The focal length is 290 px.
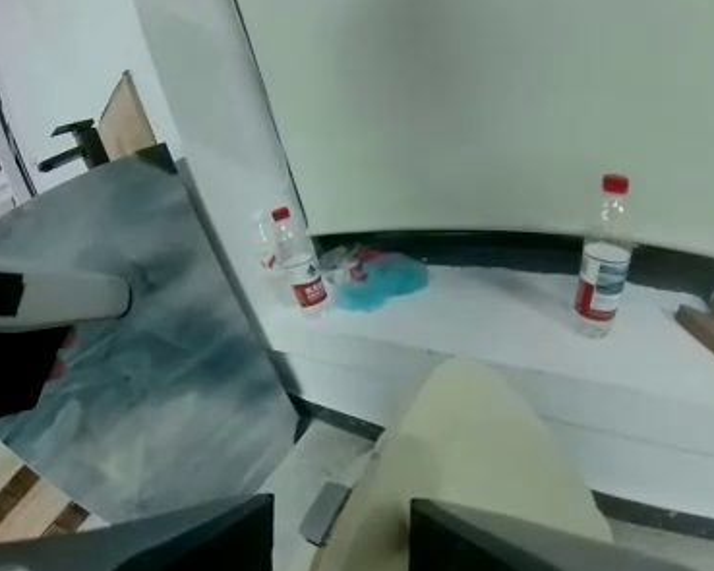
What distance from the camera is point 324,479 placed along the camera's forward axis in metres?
0.640

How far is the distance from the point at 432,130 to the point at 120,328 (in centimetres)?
61.9

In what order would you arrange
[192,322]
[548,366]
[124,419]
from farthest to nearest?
[192,322]
[124,419]
[548,366]

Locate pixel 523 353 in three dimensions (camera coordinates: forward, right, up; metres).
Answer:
(0.385, 0.241, -0.088)

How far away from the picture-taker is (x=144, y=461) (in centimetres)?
40.4

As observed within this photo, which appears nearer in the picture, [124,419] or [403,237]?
[124,419]

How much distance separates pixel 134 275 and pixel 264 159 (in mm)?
379

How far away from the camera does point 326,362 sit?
619mm

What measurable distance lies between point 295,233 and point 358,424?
0.506m

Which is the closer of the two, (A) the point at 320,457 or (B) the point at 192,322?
(B) the point at 192,322

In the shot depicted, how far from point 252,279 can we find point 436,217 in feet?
1.330

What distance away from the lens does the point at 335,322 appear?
576 millimetres

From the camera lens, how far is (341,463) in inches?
26.52

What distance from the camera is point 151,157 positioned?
0.447 m

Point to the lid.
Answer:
(476, 451)

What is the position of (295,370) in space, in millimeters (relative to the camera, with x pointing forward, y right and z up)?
(717, -160, -216)

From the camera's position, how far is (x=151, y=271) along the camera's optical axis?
0.452 m

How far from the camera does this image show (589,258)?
34.4cm
